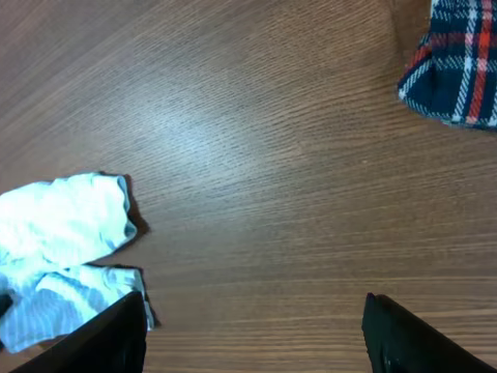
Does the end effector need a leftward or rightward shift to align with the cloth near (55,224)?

left

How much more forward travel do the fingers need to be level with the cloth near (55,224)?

around 25 centimeters

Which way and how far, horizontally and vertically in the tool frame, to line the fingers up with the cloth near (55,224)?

left by 23 centimeters / down by 12 centimeters

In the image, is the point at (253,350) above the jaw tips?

no

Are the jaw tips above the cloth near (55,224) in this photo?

no

